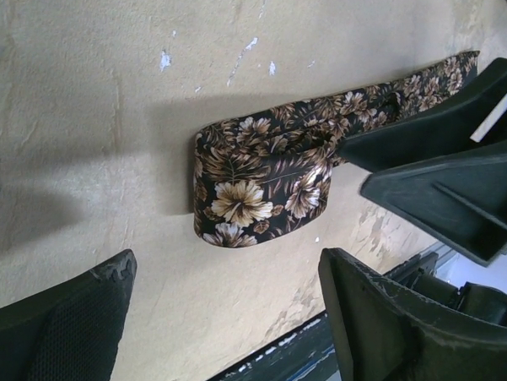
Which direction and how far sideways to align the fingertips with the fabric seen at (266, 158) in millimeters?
14 to the right
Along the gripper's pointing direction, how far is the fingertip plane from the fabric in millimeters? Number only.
52
